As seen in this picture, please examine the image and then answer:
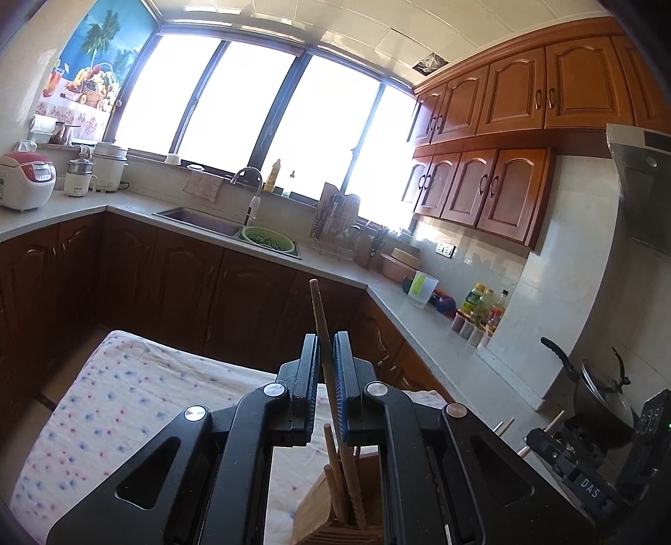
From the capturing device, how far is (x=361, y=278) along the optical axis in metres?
1.356

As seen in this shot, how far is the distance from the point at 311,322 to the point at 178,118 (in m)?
1.762

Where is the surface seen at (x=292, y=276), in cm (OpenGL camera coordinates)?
(-14.2, -0.7, -122.6)

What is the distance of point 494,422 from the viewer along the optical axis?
1.455ft

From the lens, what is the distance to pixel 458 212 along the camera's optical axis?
1.139m

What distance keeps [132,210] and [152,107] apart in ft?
3.646

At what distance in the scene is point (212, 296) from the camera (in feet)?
3.892

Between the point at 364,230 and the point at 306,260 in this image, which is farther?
the point at 364,230

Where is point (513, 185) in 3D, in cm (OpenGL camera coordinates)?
(79.9, 37.9, -81.9)

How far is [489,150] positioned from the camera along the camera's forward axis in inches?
37.81

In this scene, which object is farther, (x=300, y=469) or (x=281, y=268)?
(x=281, y=268)

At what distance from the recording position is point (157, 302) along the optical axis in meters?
1.140

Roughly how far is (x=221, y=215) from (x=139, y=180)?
70.8cm

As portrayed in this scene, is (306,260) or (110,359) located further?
(306,260)

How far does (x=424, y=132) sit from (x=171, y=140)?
1.802m

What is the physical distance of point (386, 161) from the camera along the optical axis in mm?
1847

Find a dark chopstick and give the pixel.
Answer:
(319,318)

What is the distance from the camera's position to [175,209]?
1.317m
